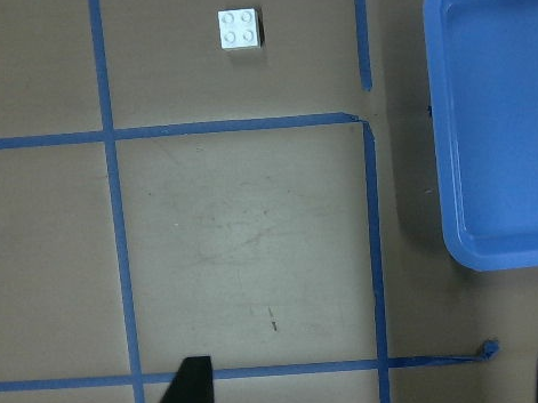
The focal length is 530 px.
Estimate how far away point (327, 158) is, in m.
0.495
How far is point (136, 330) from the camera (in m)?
0.516
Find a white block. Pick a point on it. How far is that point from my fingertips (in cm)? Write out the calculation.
Where the fingertips would meet: pixel (377, 360), depth ≈ 16.0 cm
White block: pixel (238, 23), depth ≈ 46.6 cm
Forward = object depth - fingertip depth = 46.6 - 16.0 = 30.6 cm
Right of the fingertips ≈ -10.0 cm
Down from the fingertips ≈ -18.6 cm
Total distance = √(forward² + right² + down²) = √(30.6² + (-10.0)² + (-18.6)²) = 37.2 cm
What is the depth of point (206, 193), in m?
0.501
